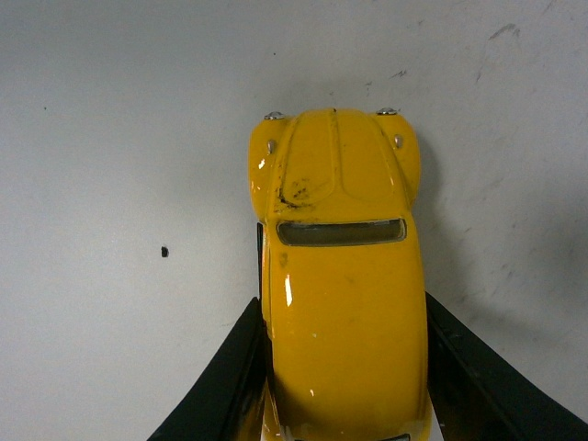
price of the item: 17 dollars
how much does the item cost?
17 dollars
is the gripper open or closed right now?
it looks closed around the sides of the toy car.
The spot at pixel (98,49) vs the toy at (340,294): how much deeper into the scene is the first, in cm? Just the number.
4.3
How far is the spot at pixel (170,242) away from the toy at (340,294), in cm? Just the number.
6.4
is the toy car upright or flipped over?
it's upright, with its roof facing the camera.
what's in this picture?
a yellow toy car seen from above on a pale, slightly marked surface, with dark gripper fingers on either side of it.
